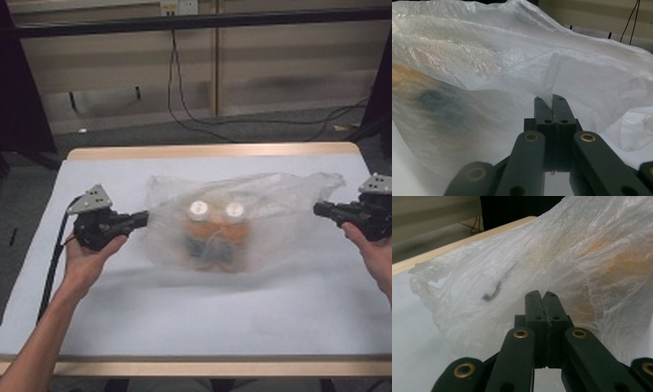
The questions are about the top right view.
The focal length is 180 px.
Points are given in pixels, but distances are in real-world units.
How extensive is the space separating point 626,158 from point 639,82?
0.335ft

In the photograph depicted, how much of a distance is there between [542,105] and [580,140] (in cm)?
4.0

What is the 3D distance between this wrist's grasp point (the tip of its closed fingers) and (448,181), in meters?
0.177

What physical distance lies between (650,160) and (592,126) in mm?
102

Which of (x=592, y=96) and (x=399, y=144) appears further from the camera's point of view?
(x=399, y=144)

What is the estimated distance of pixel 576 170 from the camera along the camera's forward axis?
71 millimetres

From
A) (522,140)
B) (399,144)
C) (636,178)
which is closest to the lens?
(636,178)

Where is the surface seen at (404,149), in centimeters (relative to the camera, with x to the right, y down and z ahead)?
(-17.1, 7.6, 26.8)

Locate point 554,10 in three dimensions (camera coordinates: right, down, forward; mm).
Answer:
(285, -770, 1535)

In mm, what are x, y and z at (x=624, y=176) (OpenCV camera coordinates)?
(29, 23, 49)

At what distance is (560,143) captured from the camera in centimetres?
8.0

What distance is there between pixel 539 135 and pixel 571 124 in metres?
0.017

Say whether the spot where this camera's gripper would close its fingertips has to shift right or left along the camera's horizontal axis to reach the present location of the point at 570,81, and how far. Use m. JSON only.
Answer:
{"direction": "right", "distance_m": 0.029}

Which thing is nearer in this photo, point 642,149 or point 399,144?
point 642,149

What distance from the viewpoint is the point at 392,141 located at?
0.933 feet

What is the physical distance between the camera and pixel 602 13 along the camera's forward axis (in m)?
1.317

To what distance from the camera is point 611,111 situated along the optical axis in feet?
0.532

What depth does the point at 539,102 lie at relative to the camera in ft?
0.369

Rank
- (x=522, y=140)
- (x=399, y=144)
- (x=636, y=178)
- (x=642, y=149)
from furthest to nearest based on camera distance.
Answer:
(x=399, y=144) → (x=642, y=149) → (x=522, y=140) → (x=636, y=178)

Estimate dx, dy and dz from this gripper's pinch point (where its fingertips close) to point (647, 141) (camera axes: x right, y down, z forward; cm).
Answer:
(14.0, 4.8, 9.9)

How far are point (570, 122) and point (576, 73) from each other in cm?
9.4

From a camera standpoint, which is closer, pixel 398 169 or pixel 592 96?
pixel 592 96

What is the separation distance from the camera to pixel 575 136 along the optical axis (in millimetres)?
70

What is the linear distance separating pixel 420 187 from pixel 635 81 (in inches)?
10.41

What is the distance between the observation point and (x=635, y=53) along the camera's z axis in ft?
0.570

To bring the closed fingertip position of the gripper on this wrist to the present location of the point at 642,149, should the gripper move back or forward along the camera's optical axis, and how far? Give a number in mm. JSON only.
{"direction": "forward", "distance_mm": 97}

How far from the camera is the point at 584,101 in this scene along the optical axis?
16.2 cm
